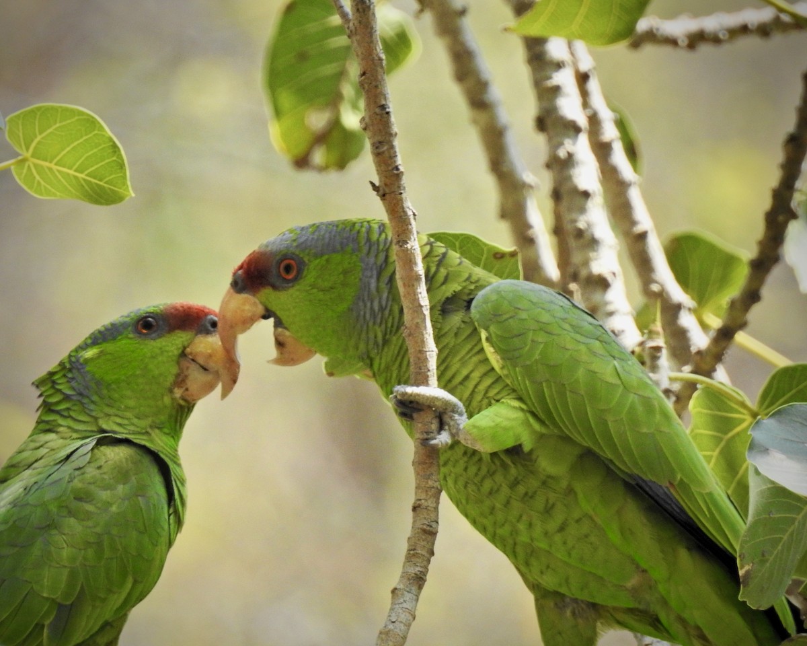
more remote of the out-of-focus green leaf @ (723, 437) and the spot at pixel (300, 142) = spot at pixel (300, 142)
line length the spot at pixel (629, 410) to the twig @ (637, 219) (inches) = 4.2
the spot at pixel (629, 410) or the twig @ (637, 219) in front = spot at pixel (629, 410)
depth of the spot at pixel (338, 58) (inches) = 17.8
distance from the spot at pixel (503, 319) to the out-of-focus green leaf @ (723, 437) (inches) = 3.7
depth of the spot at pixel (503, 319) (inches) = 12.9
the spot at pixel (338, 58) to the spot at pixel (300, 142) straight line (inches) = 1.4
